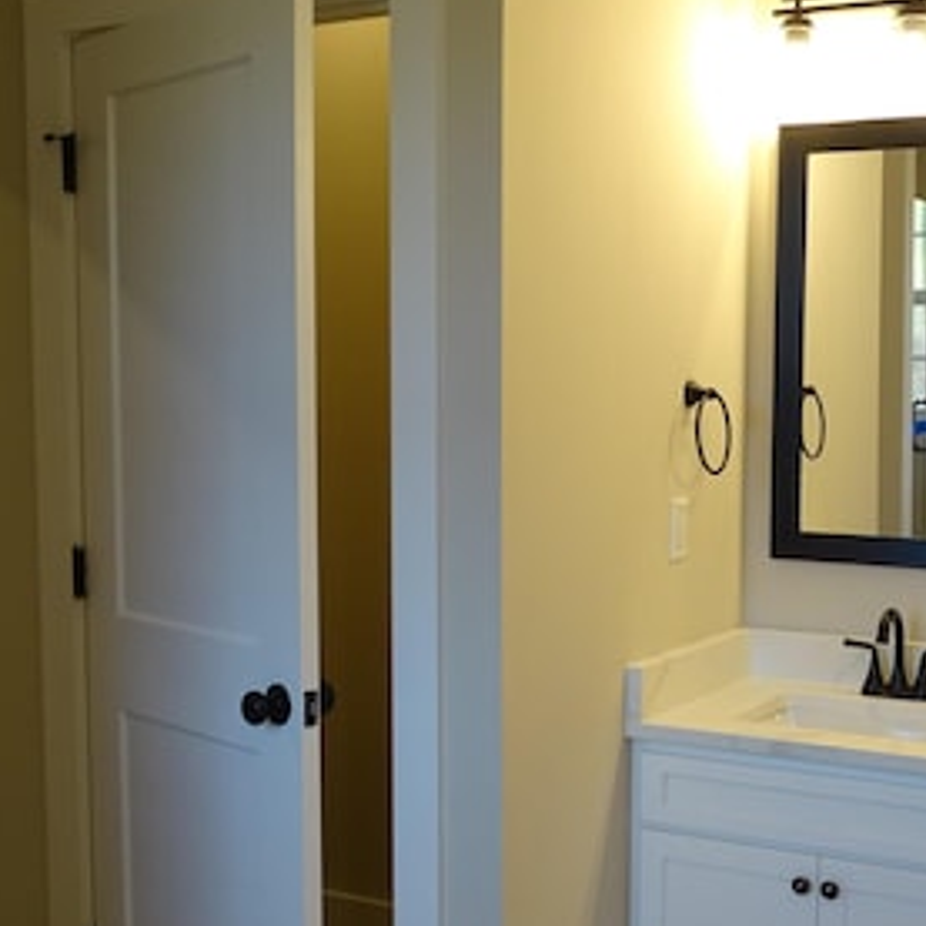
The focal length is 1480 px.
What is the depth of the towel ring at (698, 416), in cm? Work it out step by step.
Endpoints: (695, 380), (718, 477)
Physical size ≈ 20.4 cm
Size in pixels = √((718 - 695)² + (477 - 380)²) = 100 px
Distance = focal length × physical size / size in pixels = 1480 × 20.4 / 100 = 301.9 cm
